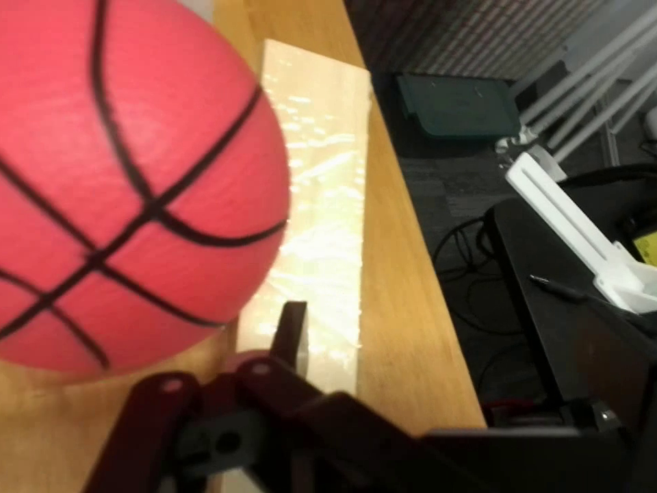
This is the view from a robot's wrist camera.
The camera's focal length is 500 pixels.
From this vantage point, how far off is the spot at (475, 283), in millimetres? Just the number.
1028

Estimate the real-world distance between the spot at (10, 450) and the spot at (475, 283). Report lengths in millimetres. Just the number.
943

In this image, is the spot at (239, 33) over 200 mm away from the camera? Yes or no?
yes

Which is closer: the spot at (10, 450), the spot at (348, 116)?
spot at (10, 450)

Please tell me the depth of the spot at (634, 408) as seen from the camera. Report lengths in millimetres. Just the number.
127

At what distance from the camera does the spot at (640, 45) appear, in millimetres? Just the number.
1286

